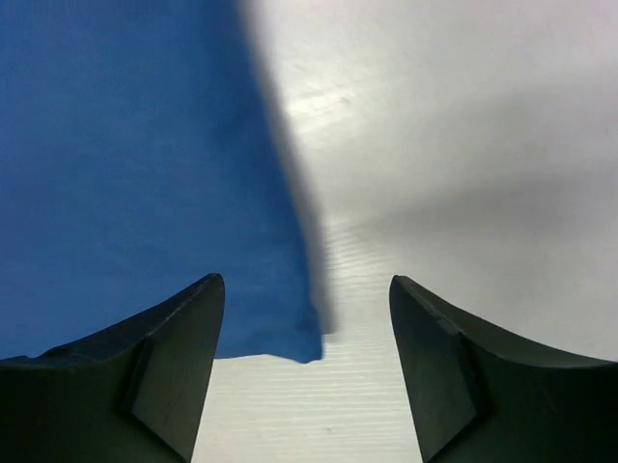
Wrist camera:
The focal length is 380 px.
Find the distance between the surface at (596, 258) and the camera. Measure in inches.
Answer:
7.4 in
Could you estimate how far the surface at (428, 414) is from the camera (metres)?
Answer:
0.104 m
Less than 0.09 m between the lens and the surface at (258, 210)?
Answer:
Nope
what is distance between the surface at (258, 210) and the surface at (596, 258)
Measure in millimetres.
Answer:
179 mm
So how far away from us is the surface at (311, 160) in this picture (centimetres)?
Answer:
21.2 cm
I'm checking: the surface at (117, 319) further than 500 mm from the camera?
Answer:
Nope
